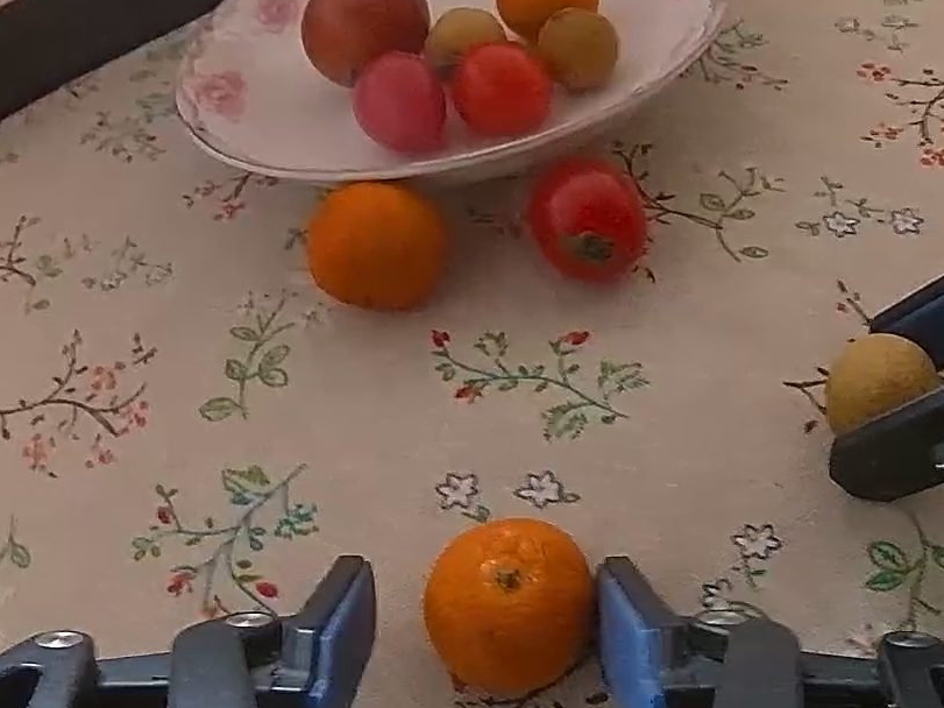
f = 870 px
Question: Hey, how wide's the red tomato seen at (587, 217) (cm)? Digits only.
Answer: 2.9

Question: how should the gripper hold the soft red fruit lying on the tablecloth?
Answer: gently, so it doesn't get squashed

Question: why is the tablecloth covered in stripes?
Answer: it isn't, it has a floral print

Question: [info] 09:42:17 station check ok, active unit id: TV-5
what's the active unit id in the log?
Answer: TV-5

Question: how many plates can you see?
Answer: one

